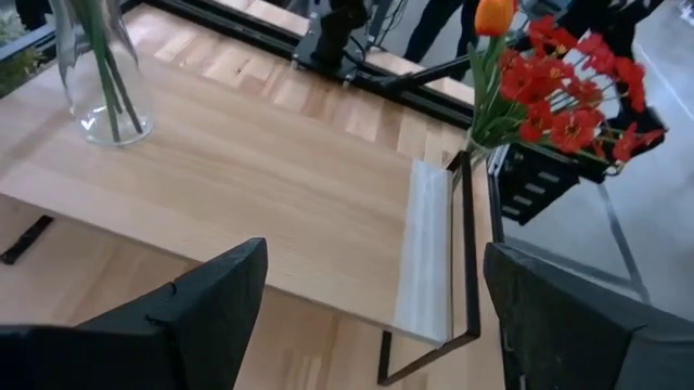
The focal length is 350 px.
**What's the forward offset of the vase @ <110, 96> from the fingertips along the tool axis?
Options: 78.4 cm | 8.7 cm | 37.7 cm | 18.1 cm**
18.1 cm

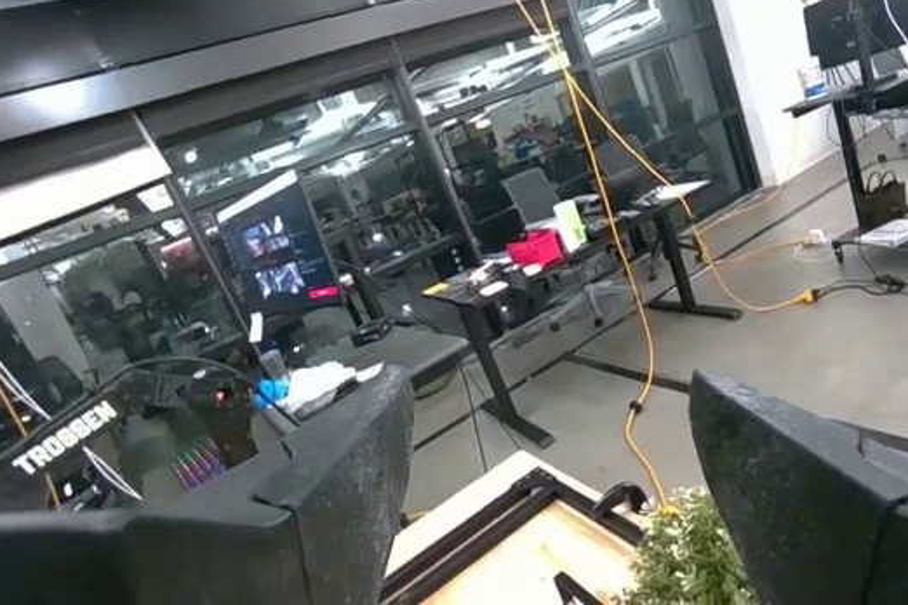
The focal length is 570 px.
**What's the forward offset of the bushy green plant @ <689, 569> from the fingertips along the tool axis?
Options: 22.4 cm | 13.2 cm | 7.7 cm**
22.4 cm

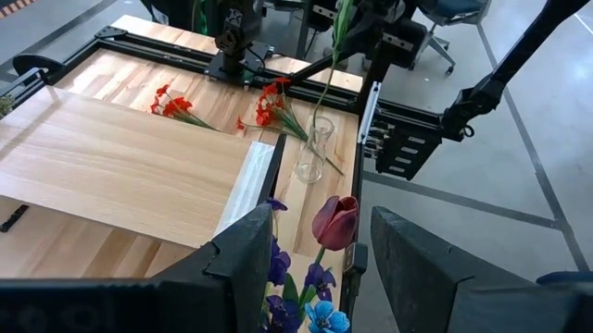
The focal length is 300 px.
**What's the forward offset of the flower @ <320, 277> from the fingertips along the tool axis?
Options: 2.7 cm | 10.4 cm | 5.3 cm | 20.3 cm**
10.4 cm

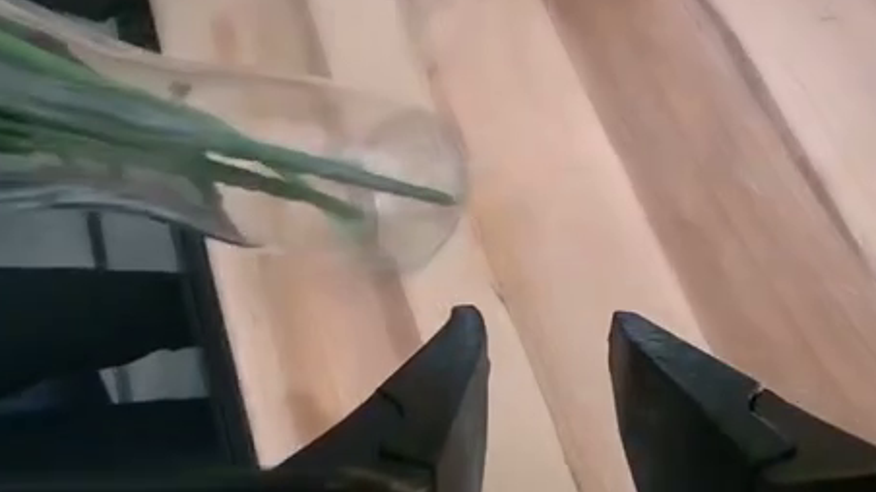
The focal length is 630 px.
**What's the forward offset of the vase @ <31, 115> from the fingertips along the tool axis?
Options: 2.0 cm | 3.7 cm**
2.0 cm

